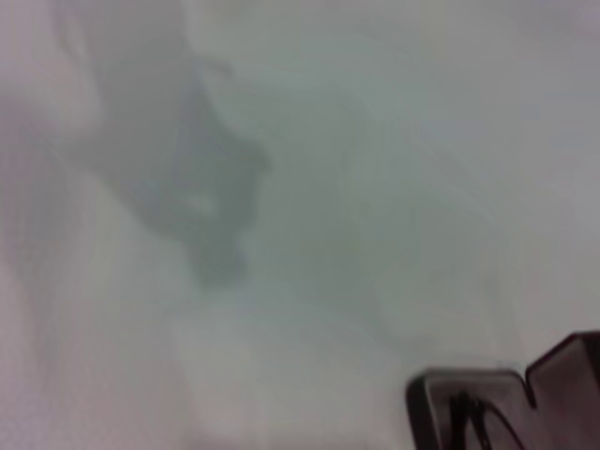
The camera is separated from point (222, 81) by 25 cm.
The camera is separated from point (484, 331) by 27 cm.
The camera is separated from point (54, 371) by 17 cm.
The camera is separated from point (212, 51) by 25 cm.
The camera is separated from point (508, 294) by 29 cm.
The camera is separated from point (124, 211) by 20 cm.
